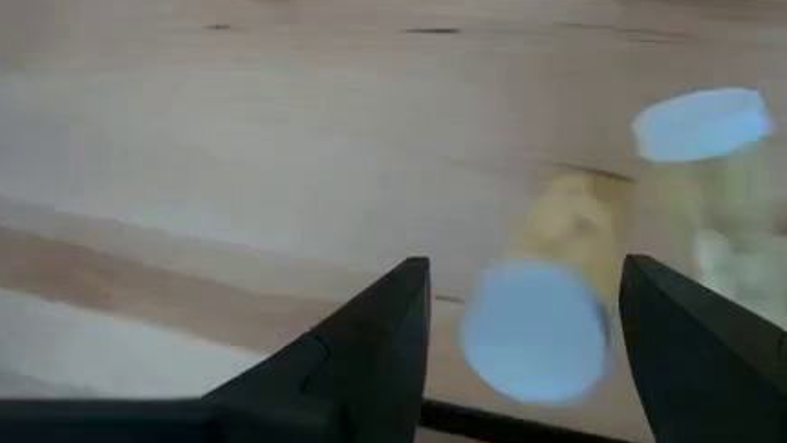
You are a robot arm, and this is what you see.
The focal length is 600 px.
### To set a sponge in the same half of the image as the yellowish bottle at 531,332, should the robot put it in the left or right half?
right

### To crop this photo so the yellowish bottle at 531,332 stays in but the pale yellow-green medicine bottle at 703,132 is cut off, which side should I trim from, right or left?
right

